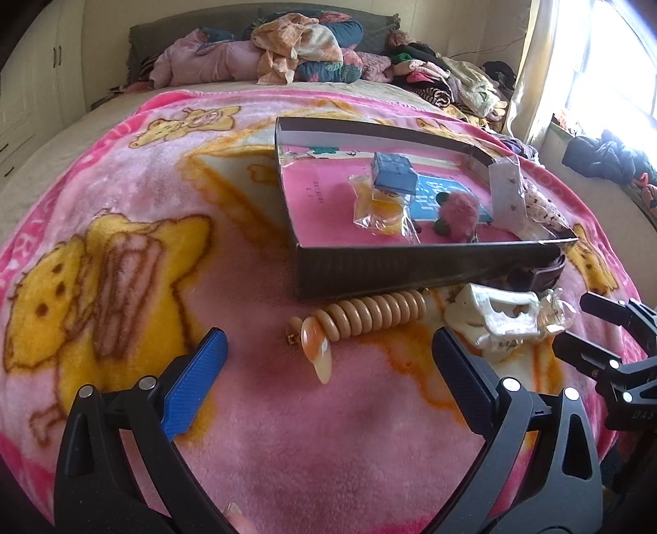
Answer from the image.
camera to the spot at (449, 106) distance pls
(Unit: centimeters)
127.0 centimeters

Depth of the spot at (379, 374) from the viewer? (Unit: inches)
4.4 inches

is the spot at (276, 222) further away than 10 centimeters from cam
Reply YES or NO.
YES

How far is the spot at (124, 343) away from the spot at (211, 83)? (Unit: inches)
49.8 inches

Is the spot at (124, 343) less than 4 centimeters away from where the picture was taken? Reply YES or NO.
NO

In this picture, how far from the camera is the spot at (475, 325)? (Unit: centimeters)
11.7 centimeters

